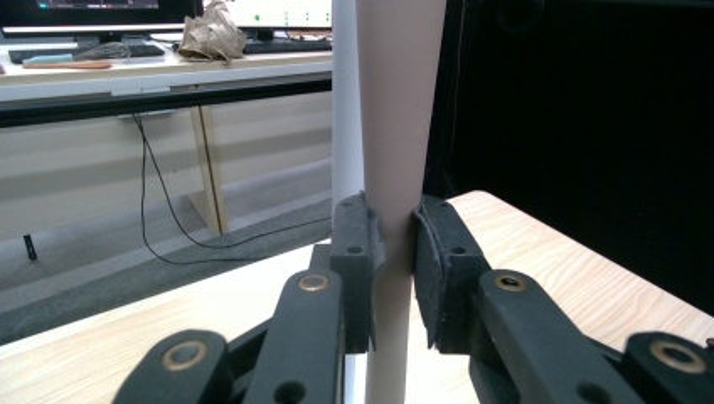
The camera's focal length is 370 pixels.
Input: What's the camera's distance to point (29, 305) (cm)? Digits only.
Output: 123.5
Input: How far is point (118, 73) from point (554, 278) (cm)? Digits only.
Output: 126.0
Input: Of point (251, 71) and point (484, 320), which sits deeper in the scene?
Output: point (251, 71)
